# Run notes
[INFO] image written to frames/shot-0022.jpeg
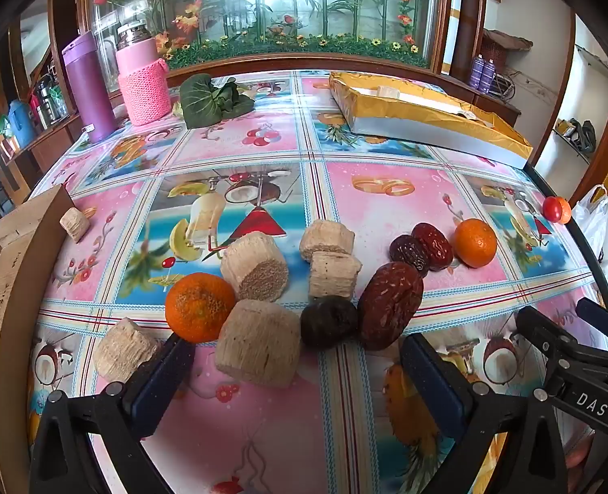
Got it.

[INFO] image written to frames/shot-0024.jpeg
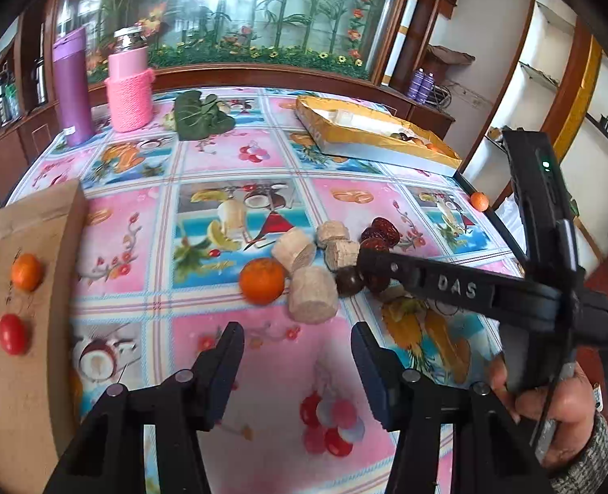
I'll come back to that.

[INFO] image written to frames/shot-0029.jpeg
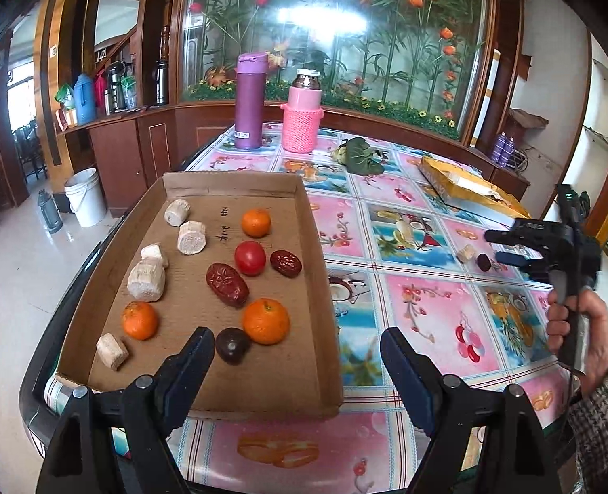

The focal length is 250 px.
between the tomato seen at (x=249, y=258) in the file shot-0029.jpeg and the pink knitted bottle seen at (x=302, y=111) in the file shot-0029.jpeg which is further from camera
My answer is the pink knitted bottle.
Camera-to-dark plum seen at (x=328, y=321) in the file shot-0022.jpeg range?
It's roughly 9.6 cm from the lens.
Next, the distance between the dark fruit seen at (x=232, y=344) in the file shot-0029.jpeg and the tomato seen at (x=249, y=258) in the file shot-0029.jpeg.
Around 8.4 cm, point to point.
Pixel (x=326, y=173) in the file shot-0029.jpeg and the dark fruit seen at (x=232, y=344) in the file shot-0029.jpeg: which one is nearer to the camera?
Closer: the dark fruit seen at (x=232, y=344) in the file shot-0029.jpeg
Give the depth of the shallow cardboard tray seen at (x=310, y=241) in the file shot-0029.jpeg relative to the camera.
Looks like 25.1 cm.
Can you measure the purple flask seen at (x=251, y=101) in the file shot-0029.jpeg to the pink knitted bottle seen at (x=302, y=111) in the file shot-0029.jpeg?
They're about 11.0 cm apart.
